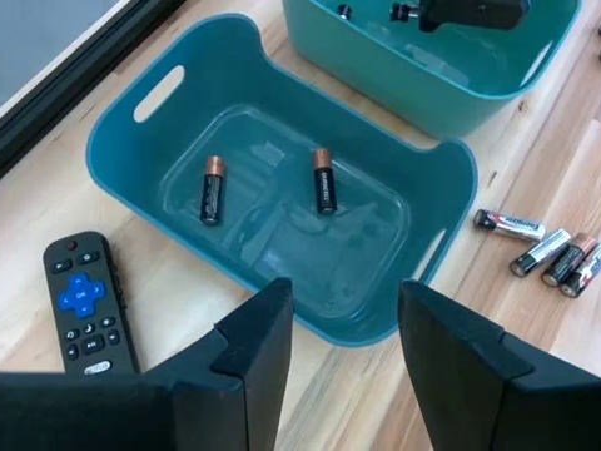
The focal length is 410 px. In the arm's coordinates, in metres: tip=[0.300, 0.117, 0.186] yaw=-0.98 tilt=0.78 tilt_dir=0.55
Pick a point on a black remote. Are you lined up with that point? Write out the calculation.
Black remote: at (83, 301)
Going straight down, the gripper lands at: (317, 369)
Offset right in the image ≈ -0.147 m
Offset up in the image ≈ 0.037 m
Image right, in the arm's axes = (cos(yaw), sin(yaw)) = (cos(-0.98), sin(-0.98)) = (0.557, -0.830)
Image up, in the arm's axes = (-sin(yaw), cos(yaw)) = (0.830, 0.557)
Move = offset right × image right + offset up × image up = -0.147 × (0.557, -0.830) + 0.037 × (0.830, 0.557) = (-0.051, 0.143) m
Target = tip + move = (0.300, 0.117) + (-0.051, 0.143) = (0.249, 0.260) m
Distance to move = √((-0.051)² + 0.143²) = 0.152 m
Lined up (within 0.02 m)? 0.152 ≥ 0.02, so no
